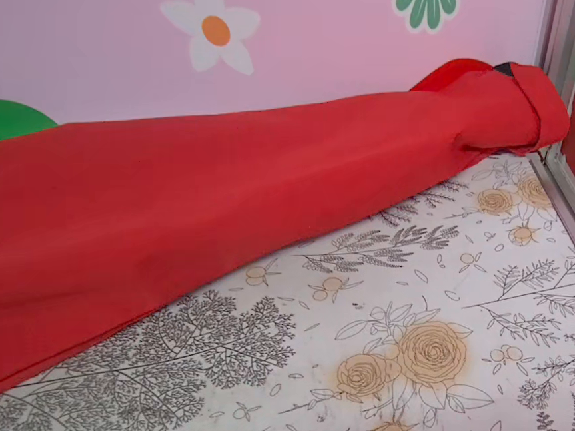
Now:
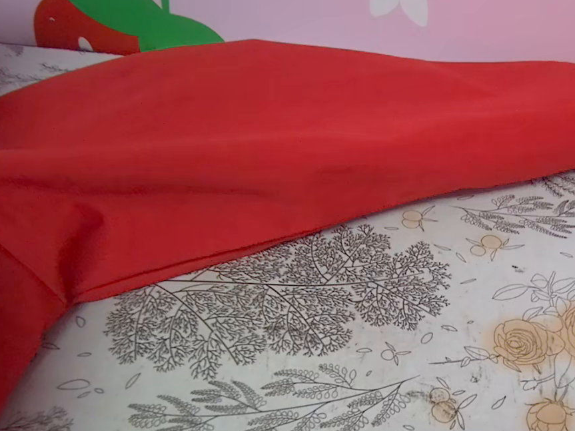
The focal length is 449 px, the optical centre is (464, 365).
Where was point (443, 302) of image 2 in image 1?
[289, 352]
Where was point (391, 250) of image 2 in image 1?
[237, 311]
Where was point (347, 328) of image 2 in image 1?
[199, 397]
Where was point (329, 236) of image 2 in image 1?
[175, 309]
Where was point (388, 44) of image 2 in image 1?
[218, 96]
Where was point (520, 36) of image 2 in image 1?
[346, 71]
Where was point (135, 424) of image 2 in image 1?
out of view
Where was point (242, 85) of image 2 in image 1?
[61, 178]
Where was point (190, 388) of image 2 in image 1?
out of view
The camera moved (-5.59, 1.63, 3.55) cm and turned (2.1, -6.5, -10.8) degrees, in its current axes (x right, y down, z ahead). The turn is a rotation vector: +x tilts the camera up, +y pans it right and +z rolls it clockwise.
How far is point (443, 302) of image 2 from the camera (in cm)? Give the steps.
In image 1: (289, 352)
Lens distortion: small
With the camera's turn undone = (289, 352) rotated by (-2.1, 6.5, 10.8) degrees = (349, 342)
Parallax in x = 349 - 443 = -94 px
Pixels from centre = 349 - 464 = -115 px
Depth = (focal length * move right - pixels from centre * move ahead) / parallax = (449 * (-5.59) - (-115) * 3.55) / (-94) = (-2509.91 - (-408.25)) / (-94) = -2101.66 / (-94) = 22.4 cm
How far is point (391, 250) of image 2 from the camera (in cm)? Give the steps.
In image 1: (237, 311)
Lens distortion: small, but non-square pixels can throw off triangulation
Depth ~ 24.0 cm
